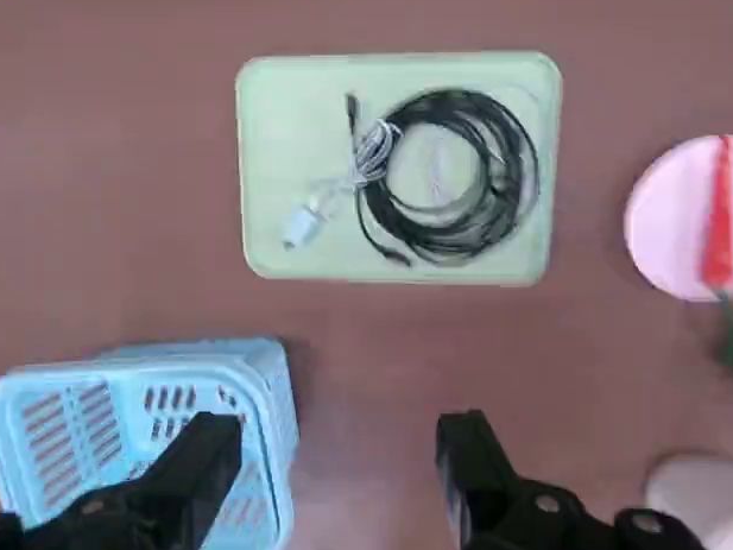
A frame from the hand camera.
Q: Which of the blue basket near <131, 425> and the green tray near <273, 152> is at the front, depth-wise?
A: the green tray
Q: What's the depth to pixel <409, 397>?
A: approximately 62.1cm
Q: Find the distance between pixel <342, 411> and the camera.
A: approximately 63.6cm
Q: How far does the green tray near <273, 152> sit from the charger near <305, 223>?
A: approximately 9.6cm
